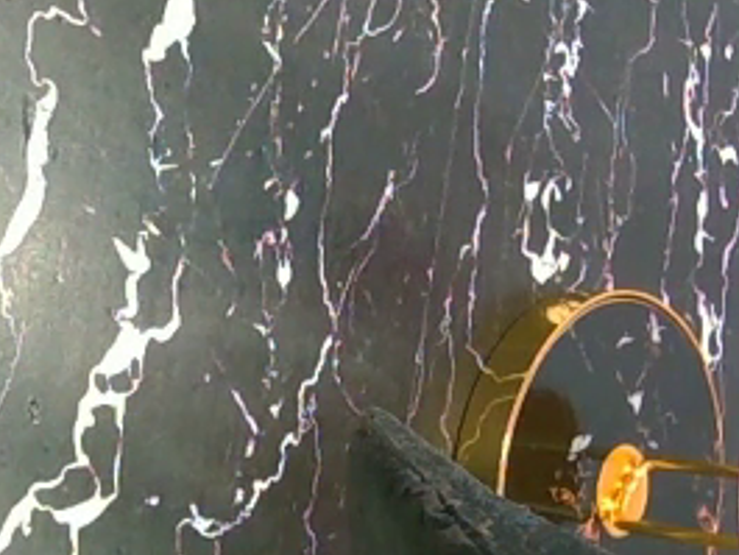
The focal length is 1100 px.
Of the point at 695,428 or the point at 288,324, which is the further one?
the point at 695,428

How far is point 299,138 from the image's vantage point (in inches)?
13.70

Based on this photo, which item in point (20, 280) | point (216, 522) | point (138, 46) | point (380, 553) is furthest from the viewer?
point (216, 522)

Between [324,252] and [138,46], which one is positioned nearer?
[138,46]

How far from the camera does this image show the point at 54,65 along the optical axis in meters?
0.28

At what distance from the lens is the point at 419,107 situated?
389 mm

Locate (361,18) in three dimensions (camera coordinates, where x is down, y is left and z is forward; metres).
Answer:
(-0.086, 0.004, 0.368)

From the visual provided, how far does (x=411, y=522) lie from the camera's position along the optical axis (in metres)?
0.11

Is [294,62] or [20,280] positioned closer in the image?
[20,280]

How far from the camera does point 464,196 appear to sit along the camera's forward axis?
0.41m

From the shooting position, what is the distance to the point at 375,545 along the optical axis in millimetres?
127

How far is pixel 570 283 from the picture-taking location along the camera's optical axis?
17.89 inches

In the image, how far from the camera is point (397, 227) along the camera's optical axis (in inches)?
14.98

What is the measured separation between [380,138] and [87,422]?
0.472ft

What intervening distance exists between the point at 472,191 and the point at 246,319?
115 mm

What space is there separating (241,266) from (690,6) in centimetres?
28.5

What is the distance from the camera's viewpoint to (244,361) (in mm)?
332

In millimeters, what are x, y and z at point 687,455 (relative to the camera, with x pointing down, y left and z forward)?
(78, -136, 506)

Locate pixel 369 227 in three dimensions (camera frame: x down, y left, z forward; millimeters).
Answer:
(-17, 1, 371)

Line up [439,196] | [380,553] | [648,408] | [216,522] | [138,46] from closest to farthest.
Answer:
[380,553], [138,46], [216,522], [439,196], [648,408]

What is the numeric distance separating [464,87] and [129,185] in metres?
0.15

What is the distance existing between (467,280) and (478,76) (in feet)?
0.24

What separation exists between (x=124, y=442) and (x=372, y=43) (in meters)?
0.16
